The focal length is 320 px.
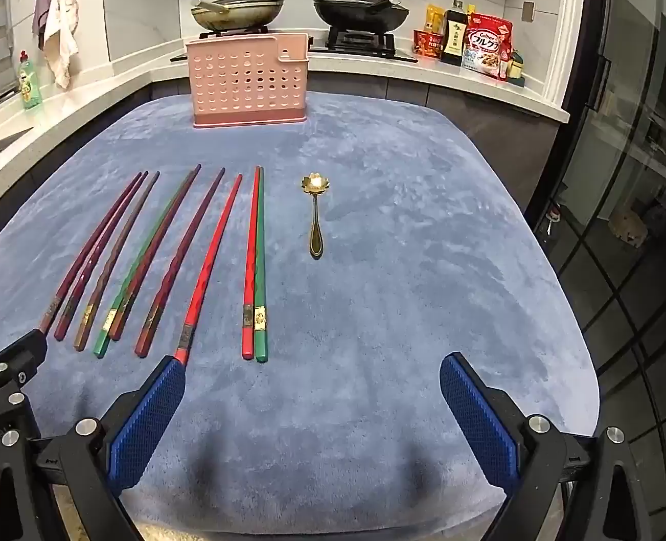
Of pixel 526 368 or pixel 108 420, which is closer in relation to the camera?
pixel 108 420

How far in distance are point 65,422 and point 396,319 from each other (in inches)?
9.74

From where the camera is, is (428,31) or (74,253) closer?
(74,253)

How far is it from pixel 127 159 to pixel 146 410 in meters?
0.425

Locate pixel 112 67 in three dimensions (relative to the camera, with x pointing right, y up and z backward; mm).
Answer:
(-643, 610, -621)

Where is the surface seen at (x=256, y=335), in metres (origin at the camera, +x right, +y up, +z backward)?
(-0.049, -0.042, -0.199)

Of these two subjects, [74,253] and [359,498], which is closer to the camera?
[359,498]

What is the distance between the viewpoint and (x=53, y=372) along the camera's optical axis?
154mm

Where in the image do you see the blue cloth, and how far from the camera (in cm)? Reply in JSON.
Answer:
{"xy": [413, 285], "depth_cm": 24.8}

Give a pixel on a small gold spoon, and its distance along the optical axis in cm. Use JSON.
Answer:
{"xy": [315, 213], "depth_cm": 30.1}

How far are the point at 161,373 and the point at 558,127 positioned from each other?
123.5cm

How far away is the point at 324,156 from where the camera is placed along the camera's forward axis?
1.270 feet

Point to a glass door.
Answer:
(643, 182)

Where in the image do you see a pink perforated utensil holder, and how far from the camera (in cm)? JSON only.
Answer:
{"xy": [247, 80], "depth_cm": 40.8}

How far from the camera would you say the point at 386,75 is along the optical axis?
0.733 m

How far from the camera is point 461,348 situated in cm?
21.1

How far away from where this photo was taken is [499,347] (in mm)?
214

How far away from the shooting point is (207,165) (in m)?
0.352

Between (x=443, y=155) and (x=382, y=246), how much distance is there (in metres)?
0.245

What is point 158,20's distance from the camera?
0.788 metres

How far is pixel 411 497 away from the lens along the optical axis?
138 millimetres
